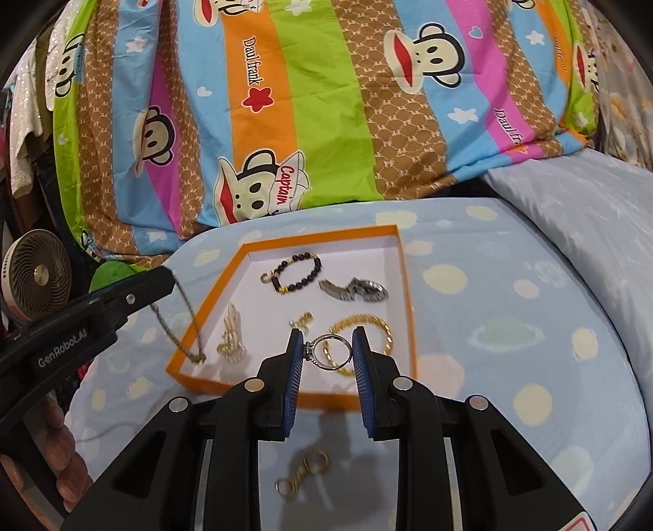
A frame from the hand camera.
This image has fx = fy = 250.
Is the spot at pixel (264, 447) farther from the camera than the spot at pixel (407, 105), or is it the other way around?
The spot at pixel (407, 105)
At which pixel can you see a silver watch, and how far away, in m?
(355, 290), 0.25 m
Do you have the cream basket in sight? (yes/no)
No
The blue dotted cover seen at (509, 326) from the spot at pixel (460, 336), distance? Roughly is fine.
0.05 m
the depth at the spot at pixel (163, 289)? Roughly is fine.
0.13 m
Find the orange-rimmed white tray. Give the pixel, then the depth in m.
(408, 286), 0.21 m
